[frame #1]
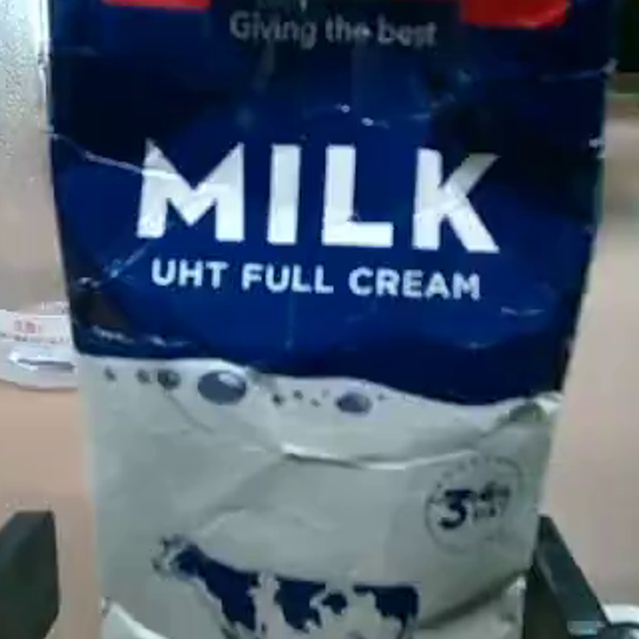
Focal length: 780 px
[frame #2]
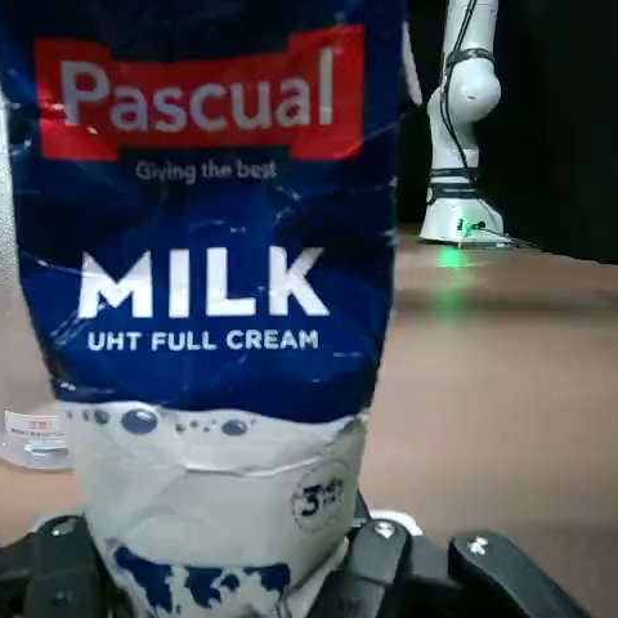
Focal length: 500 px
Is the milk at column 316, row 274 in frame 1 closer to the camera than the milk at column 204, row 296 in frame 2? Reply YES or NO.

NO

